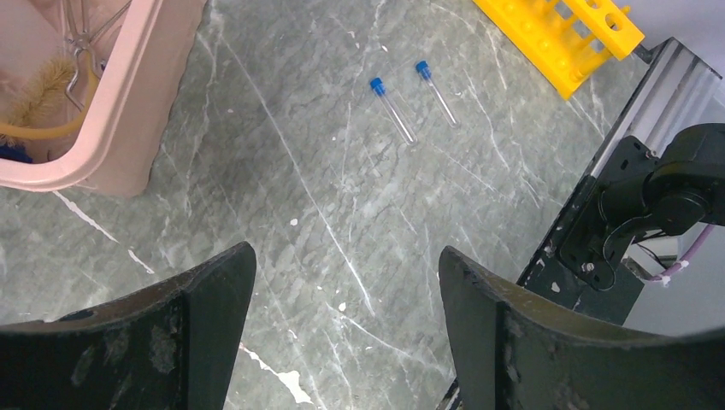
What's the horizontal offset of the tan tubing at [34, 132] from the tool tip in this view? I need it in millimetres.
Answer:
From here, 224 millimetres left.
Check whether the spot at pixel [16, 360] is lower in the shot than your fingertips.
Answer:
Yes.
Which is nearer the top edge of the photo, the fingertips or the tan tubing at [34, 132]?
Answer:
The tan tubing at [34, 132] is nearer the top of the photo than the fingertips.
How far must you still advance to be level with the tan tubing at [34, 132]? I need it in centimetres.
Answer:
Something like 11.9 centimetres.
